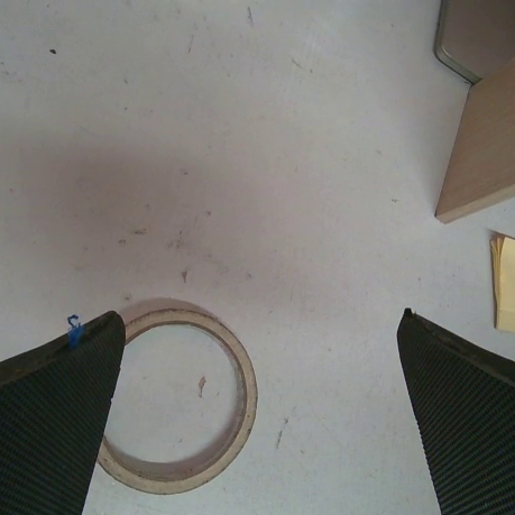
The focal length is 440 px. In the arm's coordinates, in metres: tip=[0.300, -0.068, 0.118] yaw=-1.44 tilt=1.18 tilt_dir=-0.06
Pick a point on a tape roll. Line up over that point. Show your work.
Tape roll: pixel (121, 466)
Spot straight below the gripper: (182, 348)
Offset right in the image ≈ -0.029 m
Offset up in the image ≈ -0.058 m
Image right, in the arm's axes = (cos(yaw), sin(yaw)) = (cos(-1.44), sin(-1.44)) = (0.130, -0.991)
Image up, in the arm's axes = (-sin(yaw), cos(yaw)) = (0.991, 0.130)
Move = offset right × image right + offset up × image up = -0.029 × (0.130, -0.991) + (-0.058) × (0.991, 0.130) = (-0.061, 0.021) m
Target = tip + move = (0.300, -0.068) + (-0.061, 0.021) = (0.239, -0.047) m
Distance to move = √((-0.061)² + 0.021²) = 0.065 m
Lined up already (within 0.02 m)? 0.065 ≥ 0.02, so no
